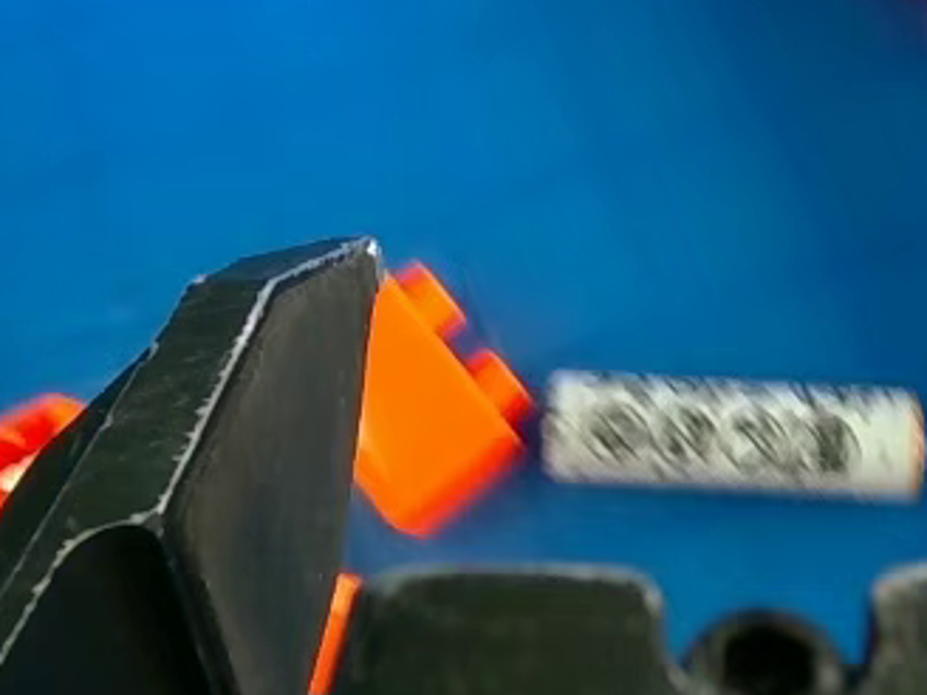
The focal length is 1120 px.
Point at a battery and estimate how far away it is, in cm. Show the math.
Pixel: (620, 428)
Endpoints: (543, 426), (924, 447)
Apparent span = √((924 − 543)² + (447 − 426)²) = 382 px
Actual span ≈ 4.7 cm
Distance from the camera = focal length × actual span / apparent span = 1120 × 4.7 / 382 = 13.8 cm
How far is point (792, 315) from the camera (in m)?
0.154
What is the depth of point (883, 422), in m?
0.138
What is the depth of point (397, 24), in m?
0.172
